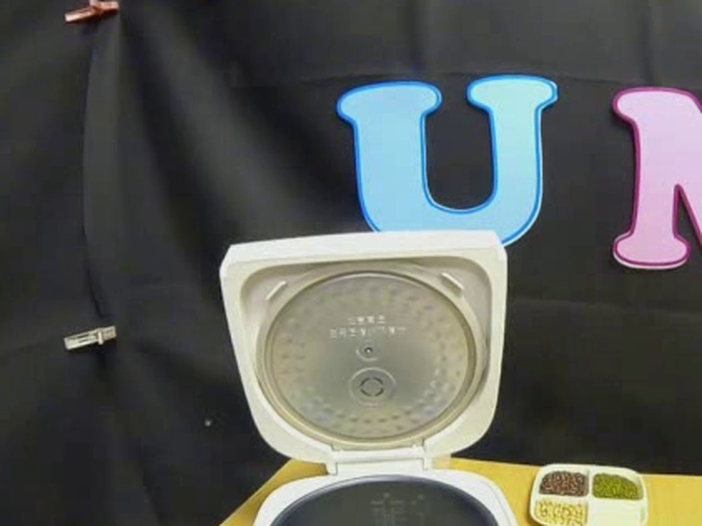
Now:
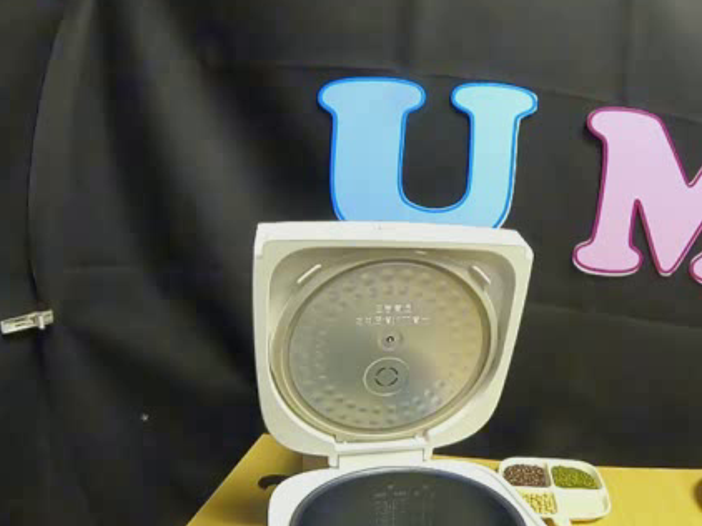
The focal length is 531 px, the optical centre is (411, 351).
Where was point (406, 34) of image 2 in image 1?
[416, 35]
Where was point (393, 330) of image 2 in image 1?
[370, 341]
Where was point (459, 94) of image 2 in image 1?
[475, 90]
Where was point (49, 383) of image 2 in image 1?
[115, 393]
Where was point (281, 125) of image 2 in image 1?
[309, 138]
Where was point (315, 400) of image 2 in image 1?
[306, 410]
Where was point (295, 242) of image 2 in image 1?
[256, 261]
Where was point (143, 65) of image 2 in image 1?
[174, 93]
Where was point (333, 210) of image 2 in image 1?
[363, 218]
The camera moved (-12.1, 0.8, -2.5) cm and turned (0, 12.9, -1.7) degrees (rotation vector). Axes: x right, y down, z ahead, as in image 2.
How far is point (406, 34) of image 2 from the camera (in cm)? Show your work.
Same point in image 1: (416, 35)
Lens distortion: too large to triangulate
Depth ≈ 68.5 cm
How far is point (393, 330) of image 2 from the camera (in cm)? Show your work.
Same point in image 1: (370, 341)
Lens distortion: small
Corrected for the turn = (370, 341) rotated by (0, -12.9, 1.7) degrees = (246, 337)
Disparity in x = 246 - 393 = -147 px
Pixels from centre = 246 - 411 = -165 px
Depth = (focal length * move right - pixels from centre * move ahead) / disparity = (531 * (-12.1) - (-165) * (-2.5)) / (-147) = (-6425.1 - 412.5) / (-147) = -6837.6 / (-147) = 46.5 cm
